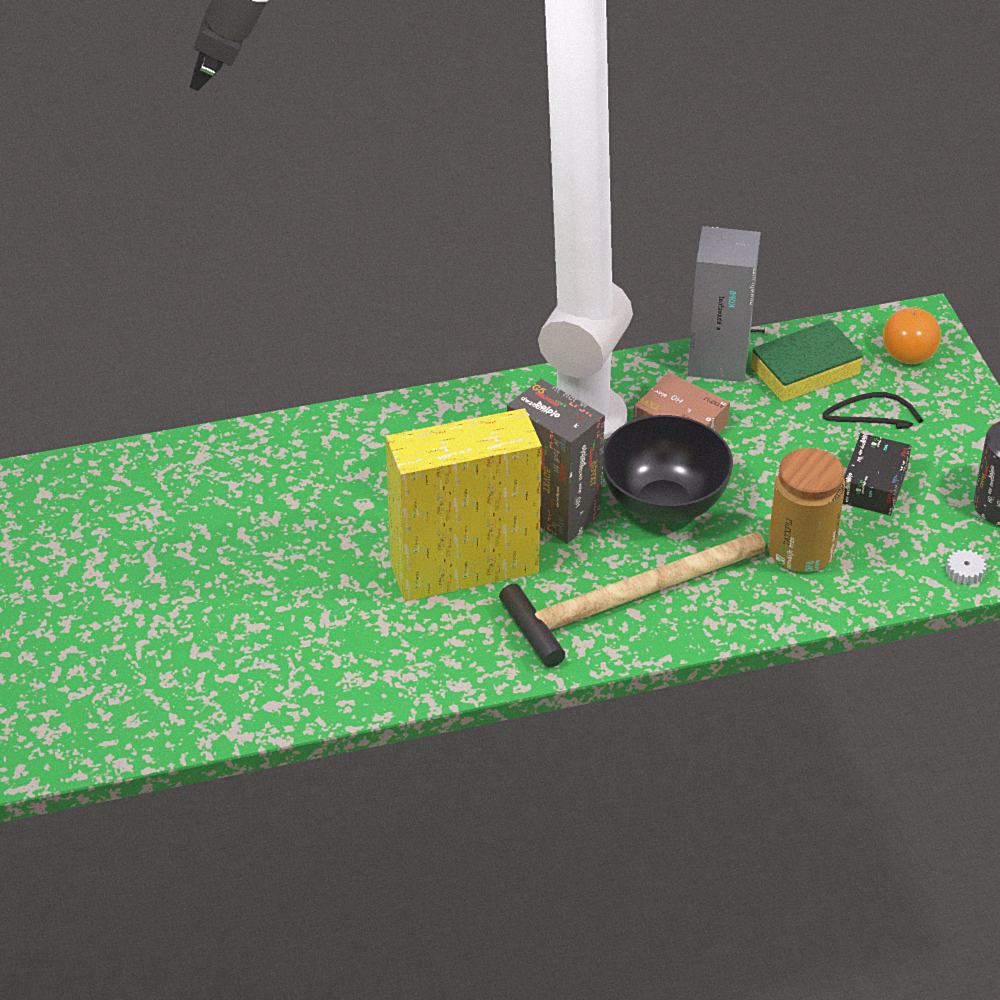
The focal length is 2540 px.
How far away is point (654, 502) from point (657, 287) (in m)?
1.58

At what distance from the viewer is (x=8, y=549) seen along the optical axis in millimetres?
2894

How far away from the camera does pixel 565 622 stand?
280.2 centimetres

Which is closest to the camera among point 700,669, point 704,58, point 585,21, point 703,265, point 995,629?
point 585,21

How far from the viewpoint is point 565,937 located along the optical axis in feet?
11.46

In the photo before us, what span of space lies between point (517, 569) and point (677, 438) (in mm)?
269

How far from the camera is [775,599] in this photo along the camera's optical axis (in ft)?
9.34

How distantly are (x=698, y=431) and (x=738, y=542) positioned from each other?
160 millimetres

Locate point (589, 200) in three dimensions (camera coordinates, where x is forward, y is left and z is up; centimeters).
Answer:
(276.3, -9.8, 32.6)

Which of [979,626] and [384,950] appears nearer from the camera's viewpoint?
[384,950]

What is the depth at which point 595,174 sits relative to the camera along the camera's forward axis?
9.001 ft

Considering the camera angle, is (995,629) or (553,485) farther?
(995,629)

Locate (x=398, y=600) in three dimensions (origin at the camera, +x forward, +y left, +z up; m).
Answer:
(2.841, 0.114, -0.113)

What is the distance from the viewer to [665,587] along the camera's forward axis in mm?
2846

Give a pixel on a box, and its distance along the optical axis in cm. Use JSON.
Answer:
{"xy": [464, 503], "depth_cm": 275.8}

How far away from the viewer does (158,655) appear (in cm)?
278.1

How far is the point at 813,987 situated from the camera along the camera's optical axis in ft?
11.27

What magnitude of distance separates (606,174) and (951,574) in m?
0.60
